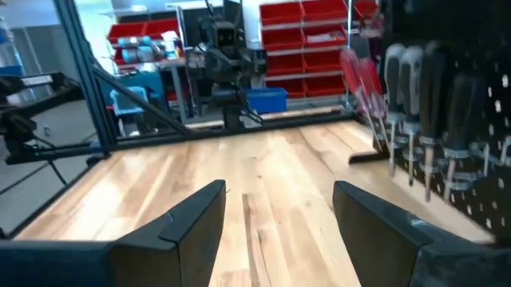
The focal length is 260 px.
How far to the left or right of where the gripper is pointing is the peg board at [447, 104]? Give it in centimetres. 18.4 right
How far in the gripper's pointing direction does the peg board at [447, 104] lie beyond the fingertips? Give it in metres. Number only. 0.164
